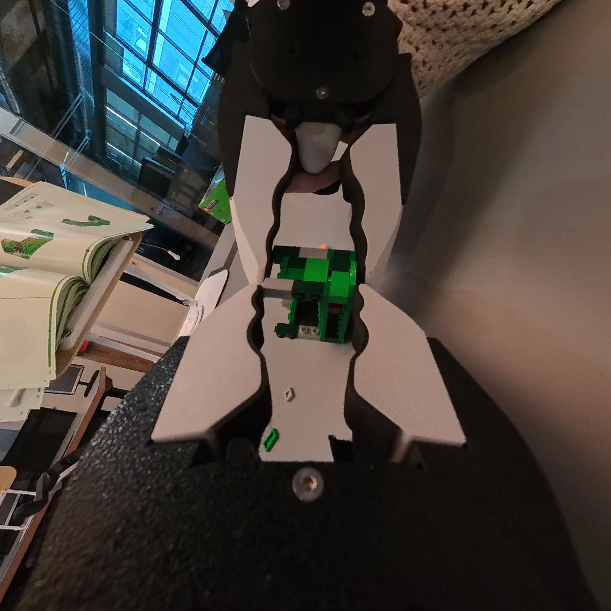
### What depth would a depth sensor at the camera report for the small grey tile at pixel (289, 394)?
Roughly 20.5 cm from the viewpoint.

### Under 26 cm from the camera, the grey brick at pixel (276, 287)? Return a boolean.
True

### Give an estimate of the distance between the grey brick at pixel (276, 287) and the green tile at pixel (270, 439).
Best guess: 13.0 cm.

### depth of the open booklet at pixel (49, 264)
It's 35.3 cm away.

